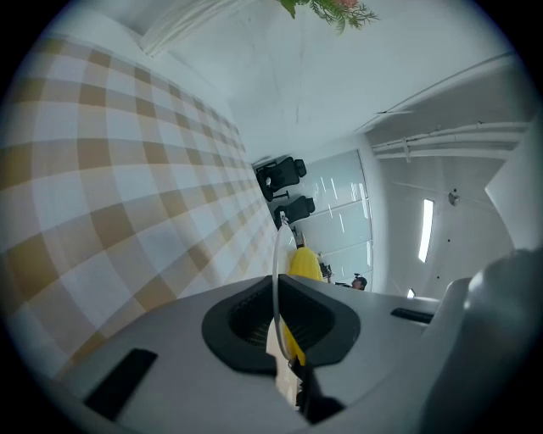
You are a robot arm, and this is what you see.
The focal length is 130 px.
For point column 385, row 161 versus point column 212, row 246, closer to the camera is point column 212, row 246.
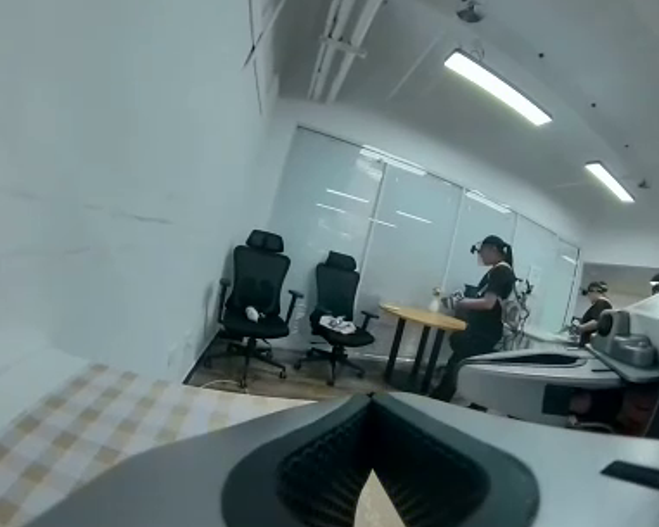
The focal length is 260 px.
For point column 246, row 301 versus point column 464, row 123, closer to the camera is point column 246, row 301.
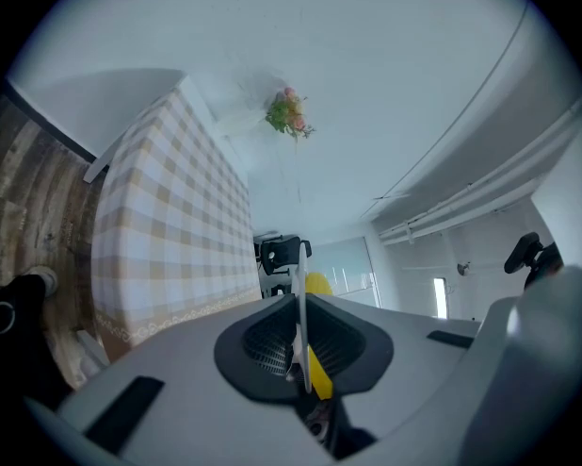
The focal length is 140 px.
For point column 338, row 197 versus point column 181, row 188, closer to the camera is point column 181, row 188.
